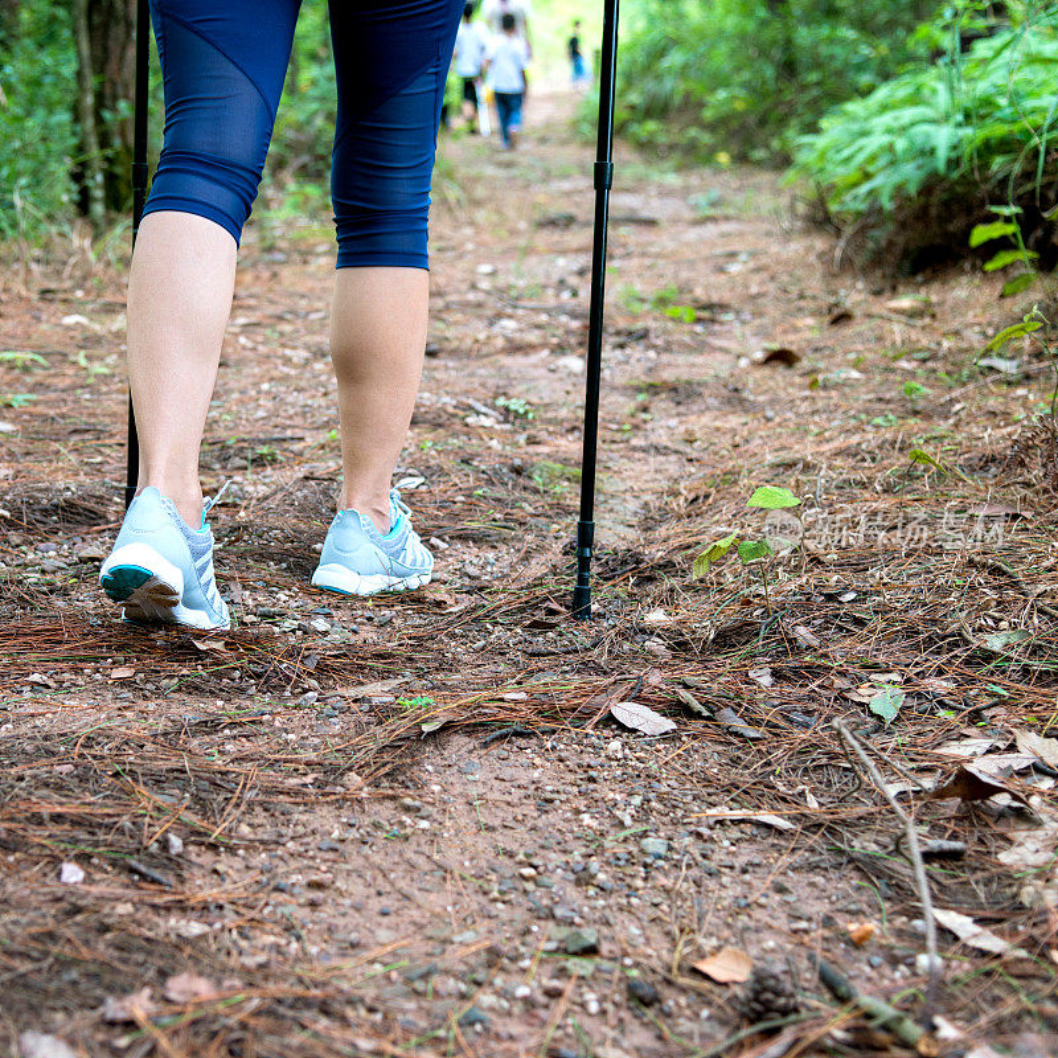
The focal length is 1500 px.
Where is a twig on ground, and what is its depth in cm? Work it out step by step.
Location: (915, 865)
Edge pixels: (839, 720), (931, 1021)
Span in the image = √((931 − 839)² + (1021 − 720)²) = 315 px
True span ≈ 23.5 cm
Distance = focal length × true span ÷ span in the image = 1500 × 23.5 ÷ 315 = 111.9 cm
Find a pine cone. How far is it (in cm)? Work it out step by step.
Location: (769, 993)
Edge pixels: (755, 1024), (780, 964)
Span in the image = √((780 − 755)² + (1024 − 964)²) = 65 px
True span ≈ 4.5 cm
Distance = focal length × true span ÷ span in the image = 1500 × 4.5 ÷ 65 = 103.8 cm
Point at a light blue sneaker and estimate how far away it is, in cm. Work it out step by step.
Location: (164, 566)
Edge pixels: (132, 500), (193, 627)
Span in the image = √((193 − 132)² + (627 − 500)²) = 141 px
True span ≈ 12.6 cm
Distance = focal length × true span ÷ span in the image = 1500 × 12.6 ÷ 141 = 134.0 cm
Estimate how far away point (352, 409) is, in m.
1.56
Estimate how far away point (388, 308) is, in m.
1.53
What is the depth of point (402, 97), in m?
1.48
